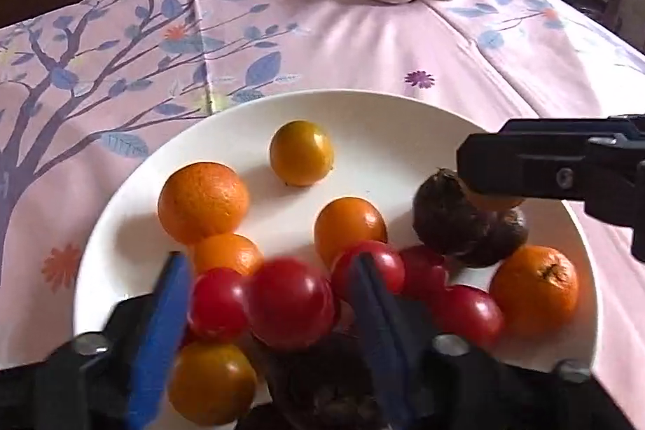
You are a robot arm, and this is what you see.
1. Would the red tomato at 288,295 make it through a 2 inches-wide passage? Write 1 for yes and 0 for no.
1
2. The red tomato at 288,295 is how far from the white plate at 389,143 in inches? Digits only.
6.4
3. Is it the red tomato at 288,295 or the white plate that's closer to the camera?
red tomato
